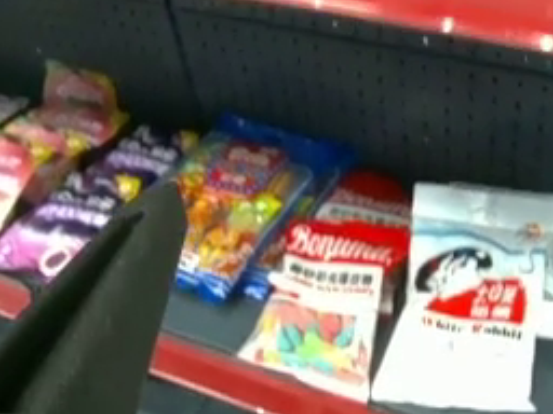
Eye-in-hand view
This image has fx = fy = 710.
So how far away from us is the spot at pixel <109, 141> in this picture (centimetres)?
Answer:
93.8
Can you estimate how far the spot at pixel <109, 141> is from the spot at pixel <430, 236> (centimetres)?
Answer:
45.6
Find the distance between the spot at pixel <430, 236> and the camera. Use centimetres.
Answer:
66.7
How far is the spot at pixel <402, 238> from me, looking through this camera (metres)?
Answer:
0.681
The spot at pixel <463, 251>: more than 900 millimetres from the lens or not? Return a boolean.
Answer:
false
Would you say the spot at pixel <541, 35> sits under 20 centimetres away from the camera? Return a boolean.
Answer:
false
